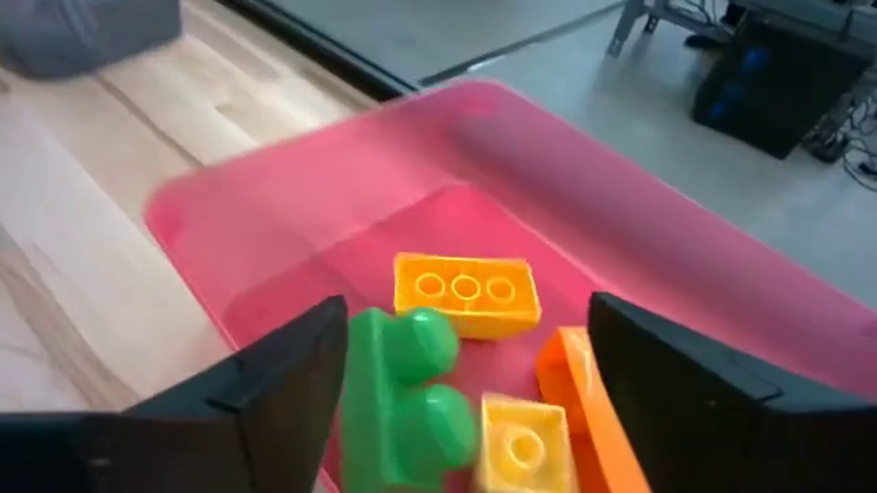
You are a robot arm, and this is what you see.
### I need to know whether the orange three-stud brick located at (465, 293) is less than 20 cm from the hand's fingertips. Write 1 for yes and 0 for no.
1

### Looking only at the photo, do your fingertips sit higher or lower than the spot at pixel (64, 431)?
Higher

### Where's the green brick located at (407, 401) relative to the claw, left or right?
Left

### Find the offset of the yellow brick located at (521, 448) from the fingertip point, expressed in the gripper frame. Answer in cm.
Right by 1.9 cm / down by 6.7 cm / forward by 2.4 cm

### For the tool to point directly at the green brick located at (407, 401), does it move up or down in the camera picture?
Down

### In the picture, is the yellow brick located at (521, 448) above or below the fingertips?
Below

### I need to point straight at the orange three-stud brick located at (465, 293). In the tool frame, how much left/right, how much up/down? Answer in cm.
Right by 0.2 cm / down by 3.8 cm

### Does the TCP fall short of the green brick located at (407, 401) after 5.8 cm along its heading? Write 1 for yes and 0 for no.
0

